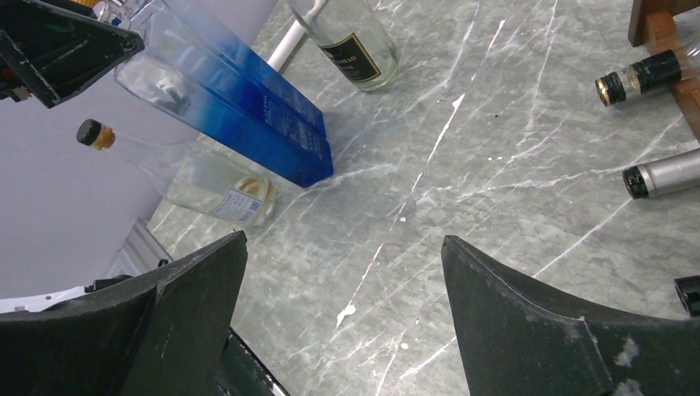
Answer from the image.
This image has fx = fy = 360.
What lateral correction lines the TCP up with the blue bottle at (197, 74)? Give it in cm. 15.0 left
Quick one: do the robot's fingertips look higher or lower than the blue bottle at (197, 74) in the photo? lower
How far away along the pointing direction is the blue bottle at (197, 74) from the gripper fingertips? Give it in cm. 23.2
